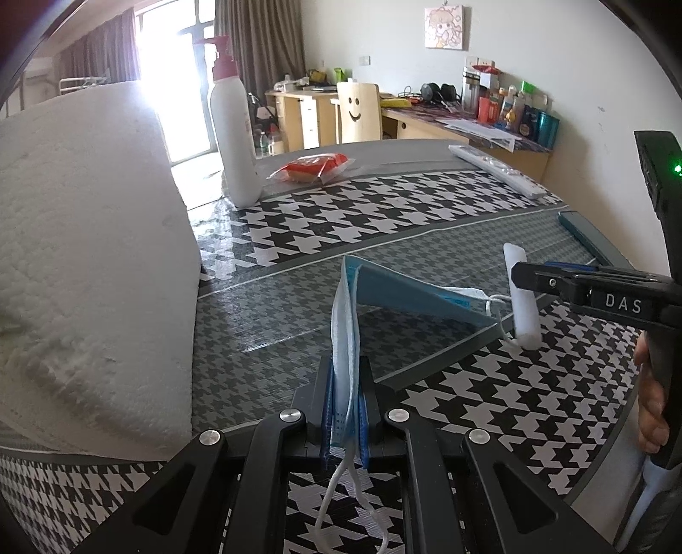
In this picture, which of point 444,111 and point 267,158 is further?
point 444,111

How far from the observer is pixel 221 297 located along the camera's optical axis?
6.99 inches

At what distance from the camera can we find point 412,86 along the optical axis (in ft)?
4.01

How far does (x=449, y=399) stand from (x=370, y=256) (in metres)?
0.12

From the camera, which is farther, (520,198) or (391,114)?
(391,114)

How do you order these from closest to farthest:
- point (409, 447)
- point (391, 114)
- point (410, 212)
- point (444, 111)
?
point (409, 447)
point (410, 212)
point (391, 114)
point (444, 111)

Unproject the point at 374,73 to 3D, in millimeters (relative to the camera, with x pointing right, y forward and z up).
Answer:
(240, 1444, 1700)

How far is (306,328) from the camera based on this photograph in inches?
6.27

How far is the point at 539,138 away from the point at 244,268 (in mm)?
1141

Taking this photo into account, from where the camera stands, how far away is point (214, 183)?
1.061 feet

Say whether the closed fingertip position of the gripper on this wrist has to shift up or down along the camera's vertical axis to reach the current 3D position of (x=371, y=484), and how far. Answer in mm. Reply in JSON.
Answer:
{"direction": "down", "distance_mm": 52}

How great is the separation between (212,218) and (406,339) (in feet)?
0.78

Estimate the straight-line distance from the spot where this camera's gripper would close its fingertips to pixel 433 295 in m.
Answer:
0.06

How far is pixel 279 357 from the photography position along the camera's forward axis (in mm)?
146

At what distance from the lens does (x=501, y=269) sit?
0.19 metres

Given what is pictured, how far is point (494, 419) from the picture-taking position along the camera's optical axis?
0.378 ft

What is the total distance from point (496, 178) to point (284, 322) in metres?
0.39

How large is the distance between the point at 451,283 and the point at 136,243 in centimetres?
20.0

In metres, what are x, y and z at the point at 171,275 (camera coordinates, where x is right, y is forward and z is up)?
(-0.104, 0.135, 0.013)

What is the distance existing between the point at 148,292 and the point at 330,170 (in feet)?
0.80

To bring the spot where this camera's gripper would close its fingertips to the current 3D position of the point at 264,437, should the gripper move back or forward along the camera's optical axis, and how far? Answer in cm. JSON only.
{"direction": "back", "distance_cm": 6.5}

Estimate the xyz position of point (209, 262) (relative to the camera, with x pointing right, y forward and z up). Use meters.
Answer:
(-0.115, 0.204, 0.029)

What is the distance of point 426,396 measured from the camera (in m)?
0.13

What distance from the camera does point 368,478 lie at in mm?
101

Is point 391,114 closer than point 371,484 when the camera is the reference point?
No

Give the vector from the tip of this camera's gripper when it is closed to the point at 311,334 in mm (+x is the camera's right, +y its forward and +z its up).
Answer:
(-19, 26, 12)

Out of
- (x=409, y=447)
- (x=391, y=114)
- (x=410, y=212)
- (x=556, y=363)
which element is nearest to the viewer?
(x=409, y=447)
